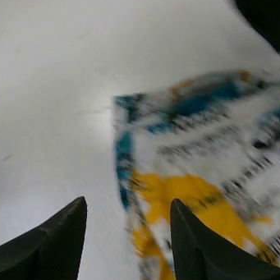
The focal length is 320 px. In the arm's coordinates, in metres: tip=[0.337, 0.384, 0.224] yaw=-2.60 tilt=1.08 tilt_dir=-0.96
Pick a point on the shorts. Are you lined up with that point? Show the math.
Shorts: at (256, 182)
Spot straight below the gripper: (154, 218)
Offset right in the image ≈ 0.097 m
Offset up in the image ≈ 0.036 m
Image right, in the arm's axes = (cos(yaw), sin(yaw)) = (cos(-2.60), sin(-2.60)) = (-0.857, -0.516)
Image up, in the arm's axes = (-sin(yaw), cos(yaw)) = (0.516, -0.857)
Move = offset right · image right + offset up · image up = 0.097 · (-0.857, -0.516) + 0.036 · (0.516, -0.857) = (-0.065, -0.081) m
Goal = tip + move = (0.337, 0.384) + (-0.065, -0.081) = (0.272, 0.303) m
Distance to move = √((-0.065)² + (-0.081)²) = 0.104 m
Lined up (within 0.02 m)? 0.104 ≥ 0.02, so no
